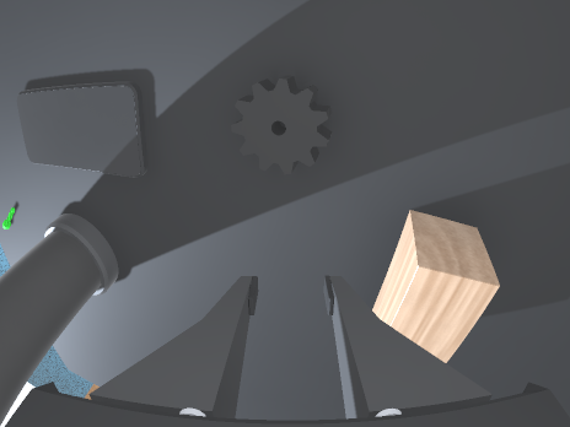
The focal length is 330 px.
left or right of the gripper, the block? -> right
Estimate the left/right move needed to align the gripper with pixel (485, 373). (in inches) Round it. Number only. Positive means left. -> -7
Is pixel (265, 162) positioned to the left or right of the gripper in this frame? -> left
Along the gripper's axis, how far is pixel (485, 373) ahead of the jaws? (in inches) Round it. Number only. -> 3
how far is pixel (265, 162) in front of gripper along the direction its pointing
(in inches) Round it. Number only. -> 3
